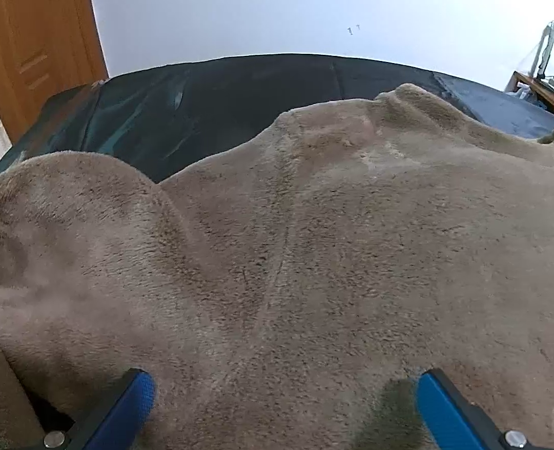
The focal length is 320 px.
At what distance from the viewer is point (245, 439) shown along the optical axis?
89 millimetres

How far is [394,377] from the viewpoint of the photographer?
10.2 cm

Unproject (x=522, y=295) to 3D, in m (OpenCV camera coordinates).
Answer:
(0.129, 0.031, 0.124)

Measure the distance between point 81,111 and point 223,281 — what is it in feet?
1.215

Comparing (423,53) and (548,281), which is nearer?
(548,281)

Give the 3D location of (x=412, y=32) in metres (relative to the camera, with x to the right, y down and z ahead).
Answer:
(0.653, -1.005, 1.249)

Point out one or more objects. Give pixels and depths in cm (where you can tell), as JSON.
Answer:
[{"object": "dark bed sheet", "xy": [212, 95], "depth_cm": 32.5}, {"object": "wooden door", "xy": [29, 33]}, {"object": "brown fleece sweatshirt", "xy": [341, 264], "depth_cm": 13.5}]

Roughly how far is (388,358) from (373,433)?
0.098ft

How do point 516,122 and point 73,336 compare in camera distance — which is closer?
point 73,336

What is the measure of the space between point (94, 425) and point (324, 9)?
5.342 ft

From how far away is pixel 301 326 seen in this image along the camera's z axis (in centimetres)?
11.7

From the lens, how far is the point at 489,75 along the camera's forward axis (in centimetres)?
132.0

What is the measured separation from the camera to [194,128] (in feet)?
0.883

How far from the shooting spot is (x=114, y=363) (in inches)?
3.96

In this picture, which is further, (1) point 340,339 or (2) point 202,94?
(2) point 202,94

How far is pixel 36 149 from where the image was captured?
0.941 ft

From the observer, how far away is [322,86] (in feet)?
1.102
